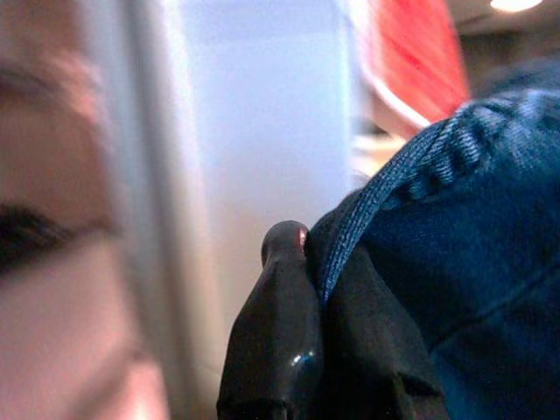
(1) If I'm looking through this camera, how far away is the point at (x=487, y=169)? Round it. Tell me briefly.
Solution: In this image, the depth of the point at (x=487, y=169) is roughly 9 cm.
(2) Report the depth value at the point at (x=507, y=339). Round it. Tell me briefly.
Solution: The depth of the point at (x=507, y=339) is 10 cm.
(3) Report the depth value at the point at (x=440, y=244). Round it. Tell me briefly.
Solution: Relative to the camera, the point at (x=440, y=244) sits at a depth of 9 cm.
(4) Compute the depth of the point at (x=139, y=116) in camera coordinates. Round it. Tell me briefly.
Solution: The camera is separated from the point at (x=139, y=116) by 27 cm.
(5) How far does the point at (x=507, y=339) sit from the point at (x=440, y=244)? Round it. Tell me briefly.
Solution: As the crow flies, the point at (x=440, y=244) to the point at (x=507, y=339) is 3 cm.
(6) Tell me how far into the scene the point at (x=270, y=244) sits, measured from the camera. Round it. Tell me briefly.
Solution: The point at (x=270, y=244) is at a depth of 8 cm.
